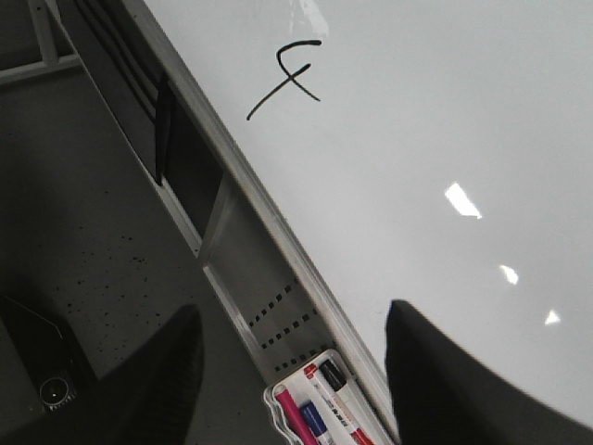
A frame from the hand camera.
Question: In the gripper frame, where vertically is the marker located at (316,377) compared with the gripper's line of pointing? (Unit: inches)
Answer: 10 inches down

Question: Do I correct left or right to get aligned with the marker located at (316,377)?
Answer: right

Question: Tell me the distance from the viewpoint to the marker located at (316,377). (Unit: inches)
Answer: about 19 inches

